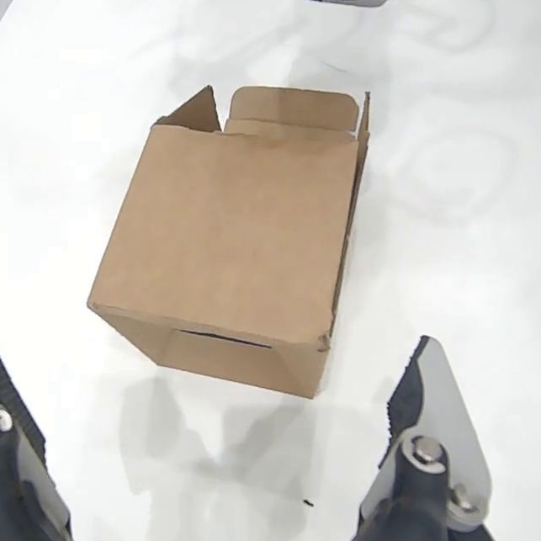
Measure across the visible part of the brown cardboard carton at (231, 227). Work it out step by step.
Actual span ≈ 7.8 cm
Endpoints: (121, 207), (347, 249)
Span in pixels = √((347 - 121)² + (249 - 207)²) = 230 px
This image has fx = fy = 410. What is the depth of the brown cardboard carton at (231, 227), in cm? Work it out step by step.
Distance = focal length × actual span / span in pixels = 410 × 7.8 / 230 = 13.9 cm
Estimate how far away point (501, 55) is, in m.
0.24
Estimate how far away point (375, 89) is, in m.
0.25
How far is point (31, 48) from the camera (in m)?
0.32
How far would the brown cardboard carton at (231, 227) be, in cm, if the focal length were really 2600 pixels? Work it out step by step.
Distance = focal length × actual span / span in pixels = 2600 × 7.8 / 230 = 88.2 cm
